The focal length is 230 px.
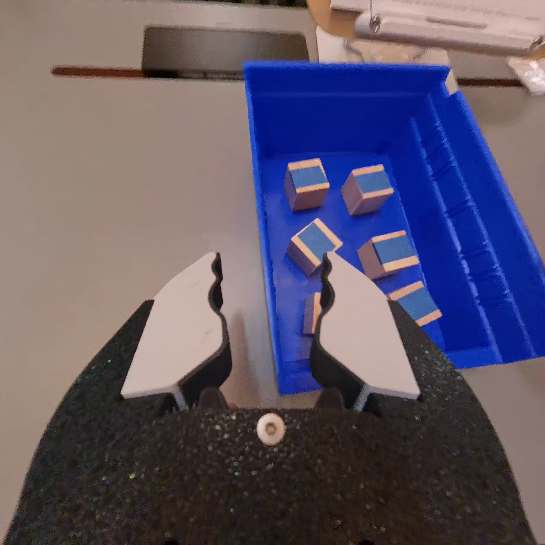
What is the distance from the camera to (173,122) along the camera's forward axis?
31.1 cm

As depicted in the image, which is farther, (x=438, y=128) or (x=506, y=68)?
(x=506, y=68)

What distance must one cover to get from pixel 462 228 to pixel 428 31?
213mm

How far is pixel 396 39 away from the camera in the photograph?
25.4 cm

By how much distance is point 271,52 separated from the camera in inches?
14.39

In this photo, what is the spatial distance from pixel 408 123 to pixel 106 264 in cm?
39.0

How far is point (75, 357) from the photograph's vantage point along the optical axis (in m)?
0.222

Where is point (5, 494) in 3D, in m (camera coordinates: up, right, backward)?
(-0.184, -0.221, -0.189)

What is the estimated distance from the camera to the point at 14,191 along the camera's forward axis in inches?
10.39

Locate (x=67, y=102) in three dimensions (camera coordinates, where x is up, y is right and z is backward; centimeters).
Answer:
(22.7, -27.3, -30.5)

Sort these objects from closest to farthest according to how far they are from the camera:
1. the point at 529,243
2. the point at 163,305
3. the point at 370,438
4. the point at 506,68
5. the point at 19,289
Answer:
1. the point at 370,438
2. the point at 163,305
3. the point at 529,243
4. the point at 19,289
5. the point at 506,68

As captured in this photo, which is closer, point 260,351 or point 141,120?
point 260,351

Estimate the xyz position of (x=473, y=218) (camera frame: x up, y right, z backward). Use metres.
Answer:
(0.051, 0.188, -0.214)

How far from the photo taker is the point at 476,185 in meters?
0.212

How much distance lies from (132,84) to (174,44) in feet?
0.336

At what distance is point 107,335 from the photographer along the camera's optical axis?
230mm

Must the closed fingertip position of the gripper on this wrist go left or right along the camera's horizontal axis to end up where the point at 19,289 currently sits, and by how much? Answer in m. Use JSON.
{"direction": "left", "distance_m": 0.259}

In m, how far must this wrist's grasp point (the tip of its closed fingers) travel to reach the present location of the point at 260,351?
0.134

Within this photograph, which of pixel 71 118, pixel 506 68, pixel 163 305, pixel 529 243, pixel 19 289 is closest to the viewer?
pixel 163 305

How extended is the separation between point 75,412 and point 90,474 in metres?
0.018

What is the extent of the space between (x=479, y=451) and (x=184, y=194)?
1.015ft

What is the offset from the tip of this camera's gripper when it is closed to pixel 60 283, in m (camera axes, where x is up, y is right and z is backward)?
(-0.022, -0.222, -0.097)

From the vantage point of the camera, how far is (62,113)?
0.984ft

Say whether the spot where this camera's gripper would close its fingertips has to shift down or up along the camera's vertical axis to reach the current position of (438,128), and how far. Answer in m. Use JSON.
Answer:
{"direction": "up", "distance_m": 0.143}

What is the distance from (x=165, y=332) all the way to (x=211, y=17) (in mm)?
539

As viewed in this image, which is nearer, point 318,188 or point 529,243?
point 529,243

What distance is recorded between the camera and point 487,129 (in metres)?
0.356
